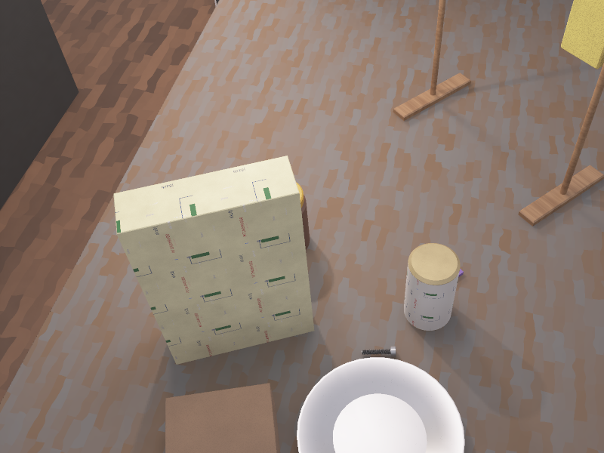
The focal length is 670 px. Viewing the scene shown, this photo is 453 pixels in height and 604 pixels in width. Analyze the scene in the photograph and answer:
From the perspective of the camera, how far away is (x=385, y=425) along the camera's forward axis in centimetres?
85.2

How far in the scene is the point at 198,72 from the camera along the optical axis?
4.370ft

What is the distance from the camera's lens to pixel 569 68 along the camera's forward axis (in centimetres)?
126.3

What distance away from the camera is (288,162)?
2.461 ft

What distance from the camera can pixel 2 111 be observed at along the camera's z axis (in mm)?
1925

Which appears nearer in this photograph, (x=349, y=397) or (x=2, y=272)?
(x=349, y=397)

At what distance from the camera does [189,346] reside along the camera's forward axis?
90.3 cm

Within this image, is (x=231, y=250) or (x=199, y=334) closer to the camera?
(x=231, y=250)

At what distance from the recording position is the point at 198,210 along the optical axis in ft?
2.347

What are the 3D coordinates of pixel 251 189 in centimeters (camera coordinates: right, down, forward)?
(-5.4, -4.0, 72.8)

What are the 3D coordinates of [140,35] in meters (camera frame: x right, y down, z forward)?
(-0.594, -0.702, 2.483)

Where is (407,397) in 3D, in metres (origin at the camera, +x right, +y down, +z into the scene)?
(0.136, 0.221, 0.871)

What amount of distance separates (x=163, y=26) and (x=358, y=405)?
1.994 meters

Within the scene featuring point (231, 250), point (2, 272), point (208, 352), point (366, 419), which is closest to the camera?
point (231, 250)

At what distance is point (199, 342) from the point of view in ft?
2.954

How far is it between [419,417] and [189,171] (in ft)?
1.869

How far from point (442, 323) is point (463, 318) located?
1.56 inches

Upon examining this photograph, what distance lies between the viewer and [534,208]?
41.12 inches

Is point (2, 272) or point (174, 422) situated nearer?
point (174, 422)

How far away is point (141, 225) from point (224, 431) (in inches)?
10.45

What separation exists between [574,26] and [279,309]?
0.533 m

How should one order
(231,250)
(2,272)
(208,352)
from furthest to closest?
(2,272) → (208,352) → (231,250)

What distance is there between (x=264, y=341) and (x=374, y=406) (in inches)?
6.96
